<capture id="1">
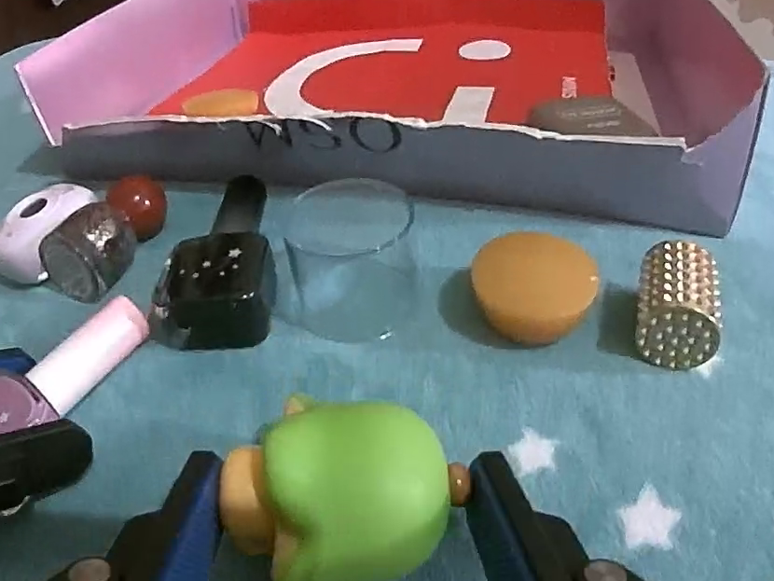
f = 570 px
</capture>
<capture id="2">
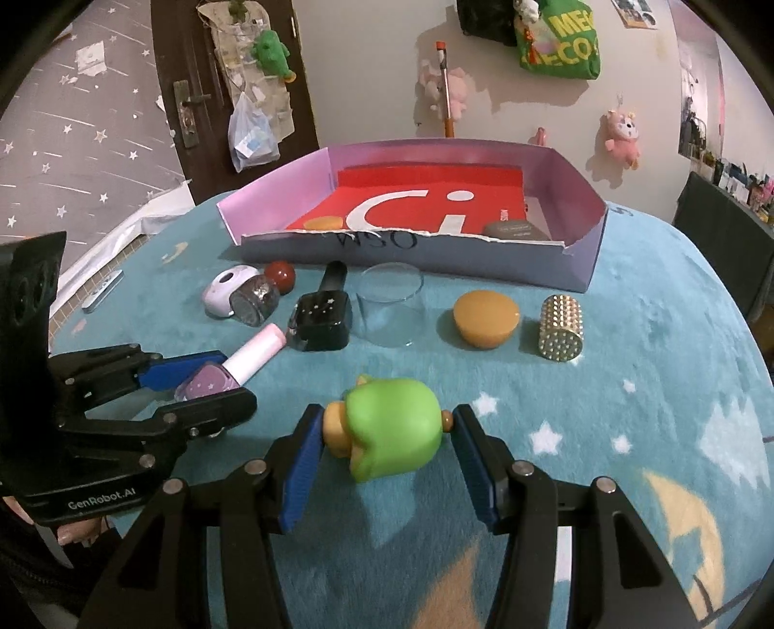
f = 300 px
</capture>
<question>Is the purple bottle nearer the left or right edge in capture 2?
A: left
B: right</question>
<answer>A: left</answer>
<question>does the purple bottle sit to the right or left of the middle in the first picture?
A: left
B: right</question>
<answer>A: left</answer>
